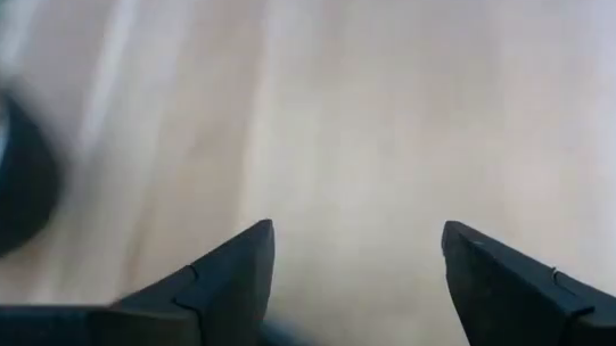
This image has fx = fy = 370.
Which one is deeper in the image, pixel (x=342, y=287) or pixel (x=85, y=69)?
pixel (x=85, y=69)
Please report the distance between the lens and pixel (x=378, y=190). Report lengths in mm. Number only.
190
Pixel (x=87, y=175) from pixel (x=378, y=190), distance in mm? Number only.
154
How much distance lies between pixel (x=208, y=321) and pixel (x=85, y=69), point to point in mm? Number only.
209
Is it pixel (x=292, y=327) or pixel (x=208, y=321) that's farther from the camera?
pixel (x=292, y=327)
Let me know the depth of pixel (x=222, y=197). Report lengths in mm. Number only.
194
